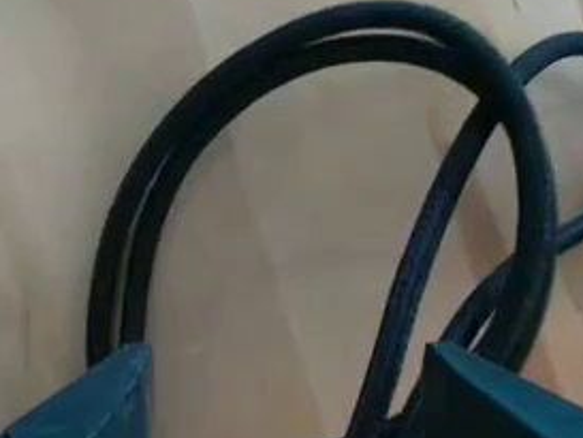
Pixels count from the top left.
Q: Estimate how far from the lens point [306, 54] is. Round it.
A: 6 inches.
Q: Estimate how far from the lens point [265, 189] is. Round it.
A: 6 inches.
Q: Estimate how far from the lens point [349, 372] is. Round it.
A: 6 inches.
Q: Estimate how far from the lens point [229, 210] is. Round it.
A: 6 inches.
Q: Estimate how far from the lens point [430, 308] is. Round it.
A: 6 inches.
